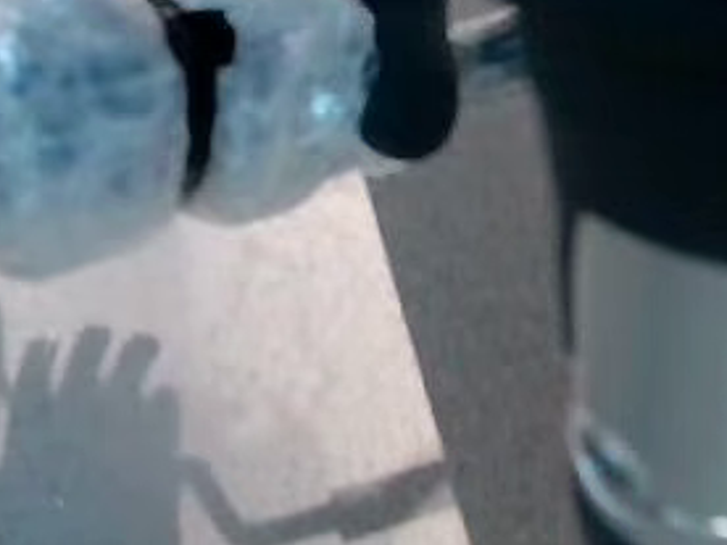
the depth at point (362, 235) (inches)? About 18.1 inches.
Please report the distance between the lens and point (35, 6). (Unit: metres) Close to 0.084 metres.
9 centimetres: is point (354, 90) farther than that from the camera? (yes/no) Yes
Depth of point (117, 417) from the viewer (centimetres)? Maybe 38.0 centimetres.
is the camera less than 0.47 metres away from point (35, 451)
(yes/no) Yes
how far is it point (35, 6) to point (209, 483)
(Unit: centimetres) Around 33.7 centimetres.
